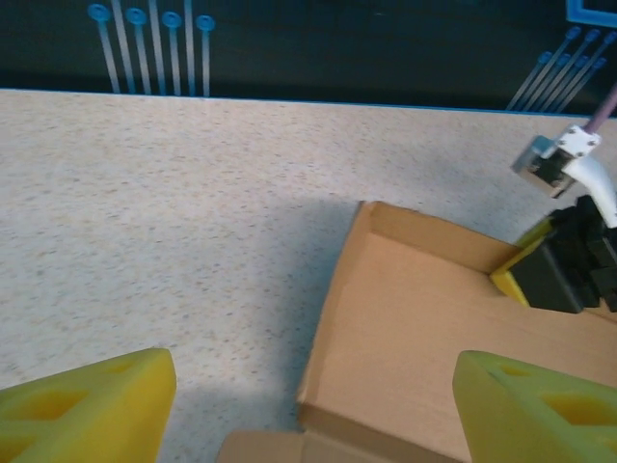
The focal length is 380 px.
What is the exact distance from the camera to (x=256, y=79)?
19.74 inches

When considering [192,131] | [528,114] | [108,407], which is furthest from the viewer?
[528,114]

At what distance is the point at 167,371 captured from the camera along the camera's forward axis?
0.297 ft

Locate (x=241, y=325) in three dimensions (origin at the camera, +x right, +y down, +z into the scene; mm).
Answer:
(-57, 80, 319)

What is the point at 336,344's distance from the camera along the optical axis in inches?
11.74

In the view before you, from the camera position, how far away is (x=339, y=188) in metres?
0.437

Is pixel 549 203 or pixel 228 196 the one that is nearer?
pixel 228 196

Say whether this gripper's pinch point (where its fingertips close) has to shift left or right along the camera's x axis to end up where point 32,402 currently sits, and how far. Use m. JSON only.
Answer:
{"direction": "left", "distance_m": 0.052}

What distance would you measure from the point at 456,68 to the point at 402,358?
1.475 feet

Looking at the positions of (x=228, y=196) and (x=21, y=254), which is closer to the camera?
(x=21, y=254)

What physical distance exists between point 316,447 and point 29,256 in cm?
28.2

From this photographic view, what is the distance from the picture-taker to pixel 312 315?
337mm

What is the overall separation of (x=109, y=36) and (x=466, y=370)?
49.3cm

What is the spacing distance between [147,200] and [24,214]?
0.105m

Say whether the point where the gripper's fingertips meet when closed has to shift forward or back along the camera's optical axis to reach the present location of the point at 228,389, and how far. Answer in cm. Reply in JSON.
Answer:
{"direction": "forward", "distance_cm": 19.5}

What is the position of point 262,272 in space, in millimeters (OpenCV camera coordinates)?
(-43, 39, 353)

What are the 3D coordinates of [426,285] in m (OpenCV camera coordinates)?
(0.103, 0.047, 0.328)

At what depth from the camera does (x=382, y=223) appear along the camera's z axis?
328 millimetres

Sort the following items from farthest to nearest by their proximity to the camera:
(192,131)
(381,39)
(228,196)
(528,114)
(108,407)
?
1. (528,114)
2. (381,39)
3. (192,131)
4. (228,196)
5. (108,407)

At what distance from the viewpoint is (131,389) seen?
74 mm

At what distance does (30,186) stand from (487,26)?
0.583 m

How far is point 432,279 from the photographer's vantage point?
13.03 inches

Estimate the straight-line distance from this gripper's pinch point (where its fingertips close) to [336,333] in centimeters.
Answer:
21.5

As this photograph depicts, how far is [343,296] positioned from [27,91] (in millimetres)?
429

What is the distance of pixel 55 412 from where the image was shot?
0.072m

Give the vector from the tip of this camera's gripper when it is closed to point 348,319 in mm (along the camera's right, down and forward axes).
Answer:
(32, 38, 214)

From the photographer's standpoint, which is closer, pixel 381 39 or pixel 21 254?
pixel 21 254
